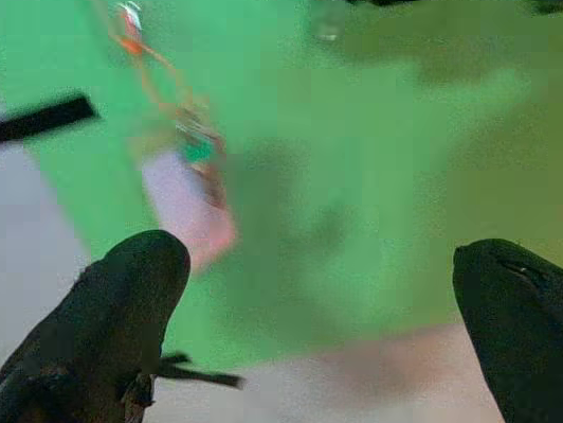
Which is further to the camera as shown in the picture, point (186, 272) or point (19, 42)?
point (19, 42)

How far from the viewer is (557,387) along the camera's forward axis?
64 mm

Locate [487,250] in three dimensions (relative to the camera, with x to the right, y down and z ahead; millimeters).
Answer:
(43, 8, 90)

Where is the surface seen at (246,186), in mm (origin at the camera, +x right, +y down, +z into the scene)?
(-24, -17, 292)

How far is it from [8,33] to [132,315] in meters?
0.23

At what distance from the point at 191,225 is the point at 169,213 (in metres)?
0.02

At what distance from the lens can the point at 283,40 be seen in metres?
0.25

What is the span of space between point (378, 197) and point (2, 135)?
24.7cm

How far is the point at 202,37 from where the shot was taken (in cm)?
24.4

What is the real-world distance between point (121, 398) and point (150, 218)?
9.36 inches

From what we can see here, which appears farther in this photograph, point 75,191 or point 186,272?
point 75,191

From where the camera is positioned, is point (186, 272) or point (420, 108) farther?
point (420, 108)

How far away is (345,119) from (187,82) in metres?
0.10

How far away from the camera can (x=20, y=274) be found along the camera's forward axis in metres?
0.32

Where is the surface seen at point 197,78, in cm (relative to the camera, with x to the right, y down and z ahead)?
(-5.0, -7.8, 25.4)

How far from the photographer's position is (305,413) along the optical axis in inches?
17.56

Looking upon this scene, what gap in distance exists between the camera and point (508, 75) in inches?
10.57

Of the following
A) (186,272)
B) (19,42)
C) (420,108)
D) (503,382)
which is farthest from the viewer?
(420,108)

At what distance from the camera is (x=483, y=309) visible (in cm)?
8.6

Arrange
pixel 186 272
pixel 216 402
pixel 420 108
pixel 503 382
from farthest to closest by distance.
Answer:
pixel 216 402 > pixel 420 108 > pixel 186 272 > pixel 503 382

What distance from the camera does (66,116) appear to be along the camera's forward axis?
0.26 metres

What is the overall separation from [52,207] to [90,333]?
0.26m

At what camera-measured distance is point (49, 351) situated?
0.196 feet
